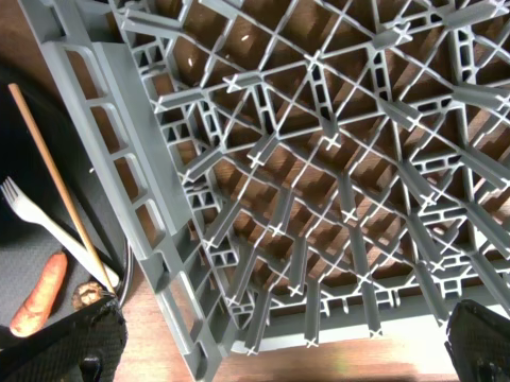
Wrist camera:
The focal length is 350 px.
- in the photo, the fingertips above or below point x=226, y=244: below
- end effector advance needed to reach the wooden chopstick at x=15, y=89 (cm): 26.0
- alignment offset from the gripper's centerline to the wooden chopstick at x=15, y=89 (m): 0.259 left, 0.024 up
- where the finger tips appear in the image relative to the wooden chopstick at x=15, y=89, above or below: below
